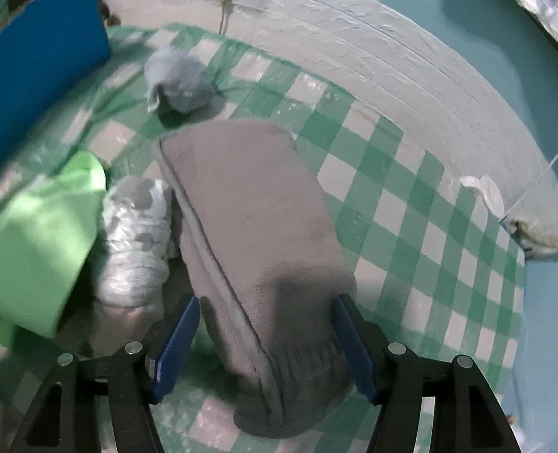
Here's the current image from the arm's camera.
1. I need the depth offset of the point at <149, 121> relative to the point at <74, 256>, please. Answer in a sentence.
Behind the point at <74, 256>, at a greater camera distance, sits the point at <149, 121>, by 8.5 cm.
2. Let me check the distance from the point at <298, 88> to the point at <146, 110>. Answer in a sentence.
The point at <146, 110> lies at a distance from the point at <298, 88> of about 14.1 cm.
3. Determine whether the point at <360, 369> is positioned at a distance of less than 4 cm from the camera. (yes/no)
No.
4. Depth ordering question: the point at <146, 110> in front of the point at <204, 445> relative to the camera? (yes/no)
No.
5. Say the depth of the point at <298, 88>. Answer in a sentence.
Seen from the camera, the point at <298, 88> lies at a depth of 21.3 cm.
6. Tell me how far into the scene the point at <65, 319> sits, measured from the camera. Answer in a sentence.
In this image, the depth of the point at <65, 319> is roughly 9.2 cm.
